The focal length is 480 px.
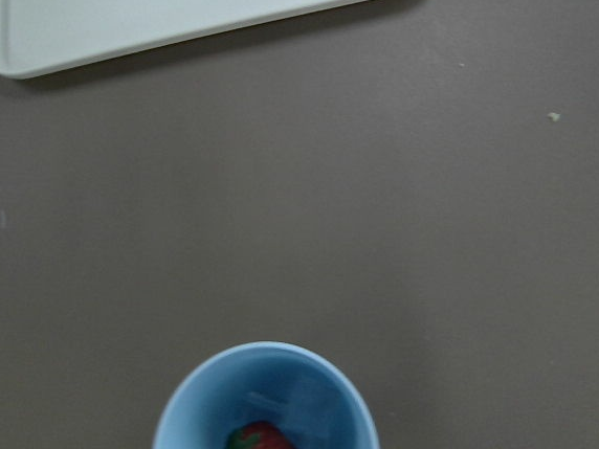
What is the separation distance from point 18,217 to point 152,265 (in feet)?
0.301

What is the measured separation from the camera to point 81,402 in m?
0.259

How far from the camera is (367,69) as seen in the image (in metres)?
0.287

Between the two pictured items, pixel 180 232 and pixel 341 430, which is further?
pixel 180 232

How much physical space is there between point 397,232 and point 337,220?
3.3cm

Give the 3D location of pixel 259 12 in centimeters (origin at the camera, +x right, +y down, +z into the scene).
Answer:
(-2.5, -13.4, 30.3)

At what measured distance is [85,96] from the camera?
1.004 feet

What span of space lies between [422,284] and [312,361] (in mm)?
99

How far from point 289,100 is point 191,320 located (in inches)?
5.46

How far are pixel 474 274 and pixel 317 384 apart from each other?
99 mm

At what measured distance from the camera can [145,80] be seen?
304mm

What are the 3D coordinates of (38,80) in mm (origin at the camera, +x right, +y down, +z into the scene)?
(-170, -94, 314)

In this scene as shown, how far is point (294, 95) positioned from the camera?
0.945 feet

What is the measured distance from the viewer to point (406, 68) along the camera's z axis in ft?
0.930

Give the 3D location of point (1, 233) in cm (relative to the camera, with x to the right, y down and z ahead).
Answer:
(-17.7, 0.6, 28.9)

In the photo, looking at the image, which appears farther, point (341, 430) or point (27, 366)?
point (27, 366)

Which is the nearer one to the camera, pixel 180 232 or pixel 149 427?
pixel 149 427

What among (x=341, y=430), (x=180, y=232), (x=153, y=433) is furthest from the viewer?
(x=180, y=232)

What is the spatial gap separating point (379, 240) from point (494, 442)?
0.364ft

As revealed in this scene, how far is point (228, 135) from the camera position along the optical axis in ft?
0.942

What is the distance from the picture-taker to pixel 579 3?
0.280 metres

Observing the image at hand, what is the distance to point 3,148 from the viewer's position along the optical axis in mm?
304

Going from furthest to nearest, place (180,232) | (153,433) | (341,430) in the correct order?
(180,232)
(153,433)
(341,430)
